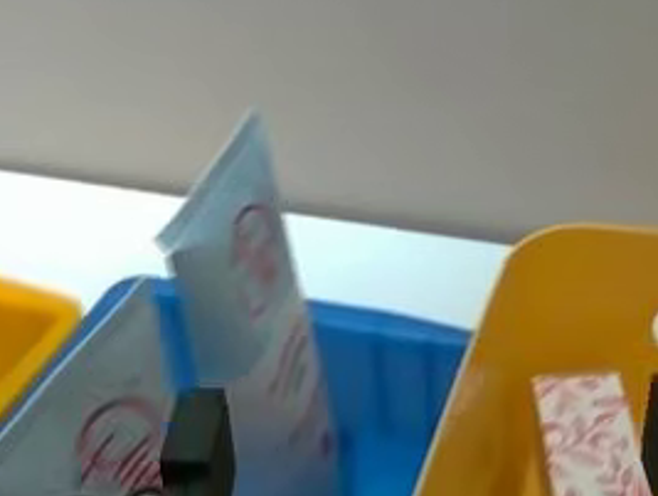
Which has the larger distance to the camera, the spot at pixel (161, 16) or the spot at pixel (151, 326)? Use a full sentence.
Seen from the camera, of the spot at pixel (161, 16) and the spot at pixel (151, 326) the further one is the spot at pixel (161, 16).
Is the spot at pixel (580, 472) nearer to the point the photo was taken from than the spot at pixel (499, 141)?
yes
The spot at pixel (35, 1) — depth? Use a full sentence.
The estimated depth of the spot at pixel (35, 1) from the camera is 58.5 cm.
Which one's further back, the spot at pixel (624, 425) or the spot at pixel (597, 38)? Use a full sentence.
In this photo, of the spot at pixel (624, 425) and the spot at pixel (597, 38), the more distant one is the spot at pixel (597, 38).
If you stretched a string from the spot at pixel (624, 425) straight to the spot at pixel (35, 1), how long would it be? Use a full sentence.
As the crow flies, the spot at pixel (624, 425) to the spot at pixel (35, 1) is 41.9 cm.
